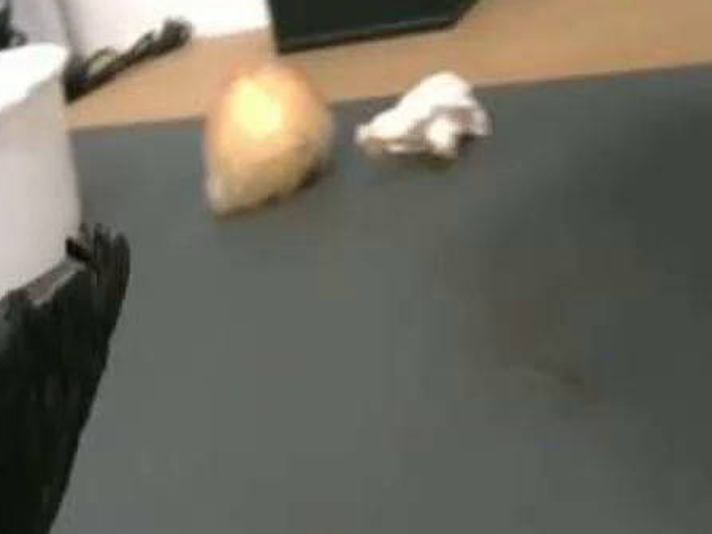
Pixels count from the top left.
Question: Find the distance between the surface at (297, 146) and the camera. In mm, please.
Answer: 479

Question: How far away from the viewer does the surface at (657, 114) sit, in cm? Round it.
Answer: 45

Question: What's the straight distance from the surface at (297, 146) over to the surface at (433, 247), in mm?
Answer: 122

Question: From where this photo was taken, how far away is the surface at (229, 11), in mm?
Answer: 979

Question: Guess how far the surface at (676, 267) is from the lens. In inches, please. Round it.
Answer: 13

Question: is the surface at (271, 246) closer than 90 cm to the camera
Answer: Yes

